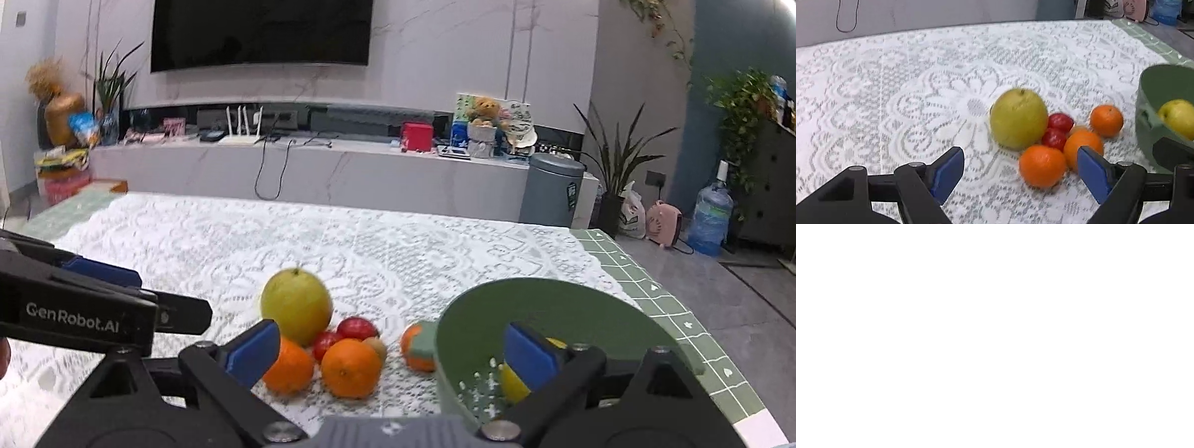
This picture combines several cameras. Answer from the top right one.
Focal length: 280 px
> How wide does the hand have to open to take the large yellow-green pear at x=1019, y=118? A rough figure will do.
61 mm
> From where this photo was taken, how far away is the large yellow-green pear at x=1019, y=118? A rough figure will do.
271 mm
